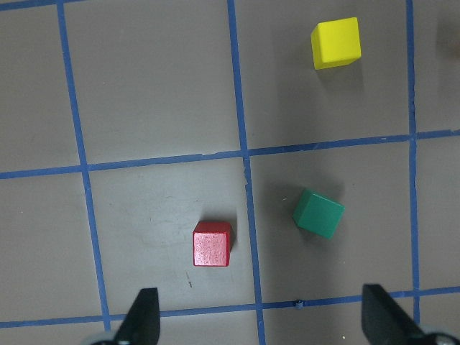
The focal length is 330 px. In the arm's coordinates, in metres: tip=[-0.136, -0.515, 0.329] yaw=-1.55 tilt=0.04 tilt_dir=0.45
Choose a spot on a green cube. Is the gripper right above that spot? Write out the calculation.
Green cube: at (317, 213)
Spot straight below the gripper: (245, 194)
Error right in the picture: about 0.094 m
Error up in the picture: about -0.021 m
Picture right, in the arm's axes = (cos(yaw), sin(yaw)) = (cos(-1.55), sin(-1.55)) = (0.021, -1.000)
Picture up, in the arm's axes = (-sin(yaw), cos(yaw)) = (1.000, 0.021)
Move = error right * picture right + error up * picture up = 0.094 * (0.021, -1.000) + (-0.021) * (1.000, 0.021) = (-0.019, -0.094) m
Target = tip + move = (-0.136, -0.515) + (-0.019, -0.094) = (-0.155, -0.609) m
Distance to move = sqrt((-0.019)^2 + (-0.094)^2) = 0.096 m
Lined up (within 0.02 m)? 0.096 >= 0.02, so no
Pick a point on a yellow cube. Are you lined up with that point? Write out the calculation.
Yellow cube: at (336, 44)
Spot straight below the gripper: (245, 194)
Error right in the picture: about 0.116 m
Error up in the picture: about 0.195 m
Picture right, in the arm's axes = (cos(yaw), sin(yaw)) = (cos(-1.55), sin(-1.55)) = (0.021, -1.000)
Picture up, in the arm's axes = (-sin(yaw), cos(yaw)) = (1.000, 0.021)
Move = error right * picture right + error up * picture up = 0.116 * (0.021, -1.000) + 0.195 * (1.000, 0.021) = (0.197, -0.112) m
Target = tip + move = (-0.136, -0.515) + (0.197, -0.112) = (0.061, -0.627) m
Distance to move = sqrt(0.197^2 + (-0.112)^2) = 0.227 m
Lined up (within 0.02 m)? 0.227 >= 0.02, so no
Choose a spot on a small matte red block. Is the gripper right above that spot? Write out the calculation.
Small matte red block: at (211, 235)
Spot straight below the gripper: (245, 194)
Error right in the picture: about -0.048 m
Error up in the picture: about -0.048 m
Picture right, in the arm's axes = (cos(yaw), sin(yaw)) = (cos(-1.55), sin(-1.55)) = (0.021, -1.000)
Picture up, in the arm's axes = (-sin(yaw), cos(yaw)) = (1.000, 0.021)
Move = error right * picture right + error up * picture up = -0.048 * (0.021, -1.000) + (-0.048) * (1.000, 0.021) = (-0.049, 0.047) m
Target = tip + move = (-0.136, -0.515) + (-0.049, 0.047) = (-0.185, -0.468) m
Distance to move = sqrt((-0.049)^2 + 0.047^2) = 0.068 m
Lined up (within 0.02 m)? 0.068 >= 0.02, so no
